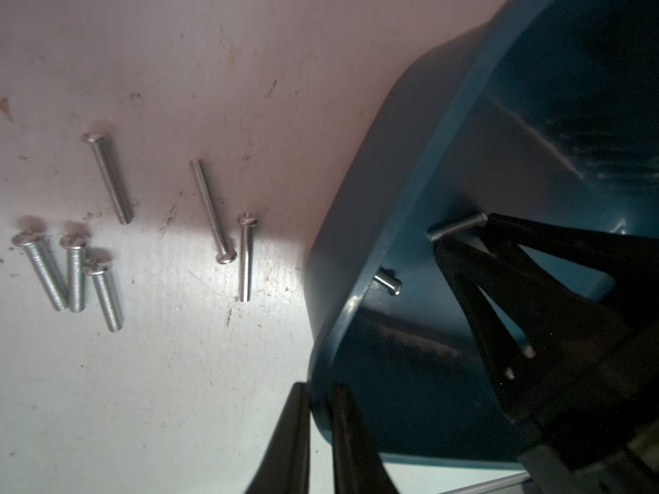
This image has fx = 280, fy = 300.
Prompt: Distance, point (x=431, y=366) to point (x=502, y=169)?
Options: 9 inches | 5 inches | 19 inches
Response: 5 inches

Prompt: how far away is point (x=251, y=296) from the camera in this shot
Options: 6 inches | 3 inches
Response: 6 inches

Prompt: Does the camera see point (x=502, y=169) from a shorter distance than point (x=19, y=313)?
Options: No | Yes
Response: No

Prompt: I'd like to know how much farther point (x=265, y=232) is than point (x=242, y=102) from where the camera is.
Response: 1 inch

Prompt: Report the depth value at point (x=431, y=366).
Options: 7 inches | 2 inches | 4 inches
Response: 7 inches

